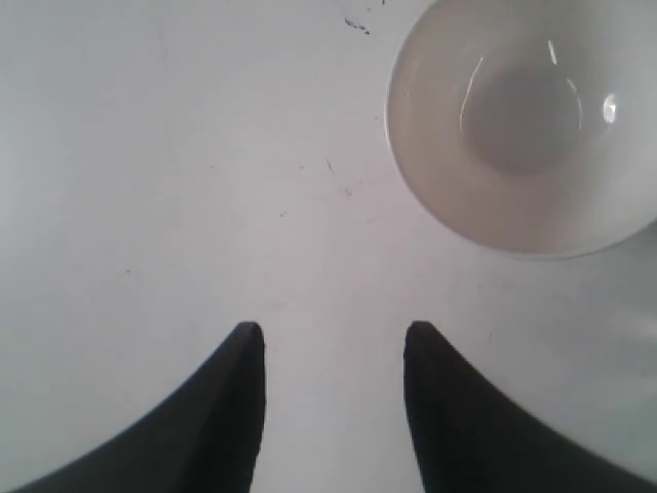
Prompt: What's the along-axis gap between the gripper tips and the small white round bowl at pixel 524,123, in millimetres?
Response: around 133 mm

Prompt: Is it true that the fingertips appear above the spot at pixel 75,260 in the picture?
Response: no

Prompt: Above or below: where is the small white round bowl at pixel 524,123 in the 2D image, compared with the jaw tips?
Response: above

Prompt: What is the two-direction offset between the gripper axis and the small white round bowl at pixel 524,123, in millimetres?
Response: 89 mm right, 33 mm up

